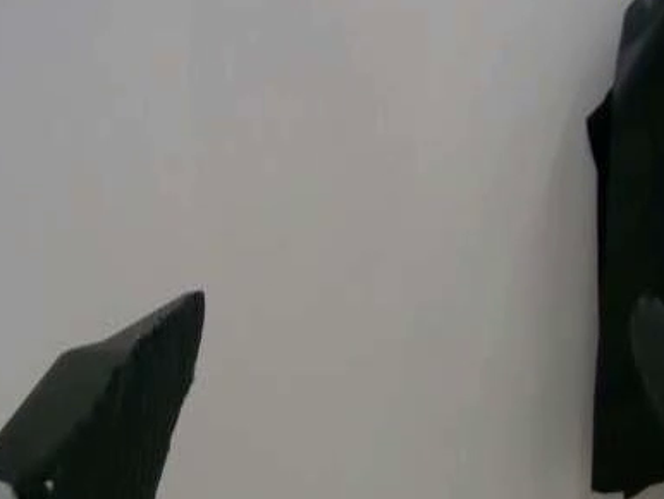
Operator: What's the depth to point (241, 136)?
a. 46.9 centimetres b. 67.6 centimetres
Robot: a. 46.9 centimetres
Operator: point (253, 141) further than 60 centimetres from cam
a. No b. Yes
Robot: a. No
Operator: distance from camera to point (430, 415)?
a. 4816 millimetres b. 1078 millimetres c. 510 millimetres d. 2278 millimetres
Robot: c. 510 millimetres
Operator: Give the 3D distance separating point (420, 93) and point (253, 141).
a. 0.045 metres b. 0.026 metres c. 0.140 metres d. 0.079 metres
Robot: c. 0.140 metres
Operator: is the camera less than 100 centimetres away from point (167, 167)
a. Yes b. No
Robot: a. Yes
